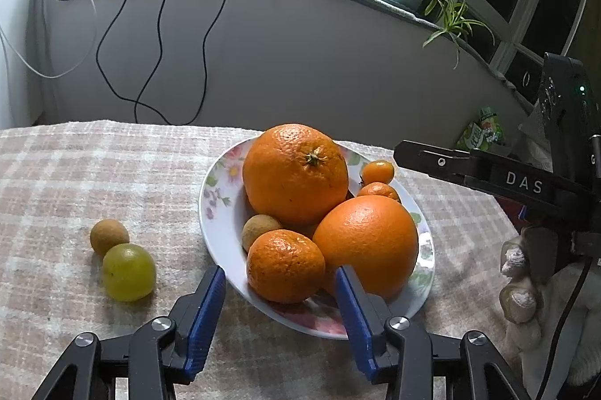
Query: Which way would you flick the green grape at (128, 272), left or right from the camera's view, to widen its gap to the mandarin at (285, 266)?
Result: Left
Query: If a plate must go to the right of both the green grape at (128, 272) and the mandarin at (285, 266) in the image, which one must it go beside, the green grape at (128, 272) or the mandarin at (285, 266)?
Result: The mandarin
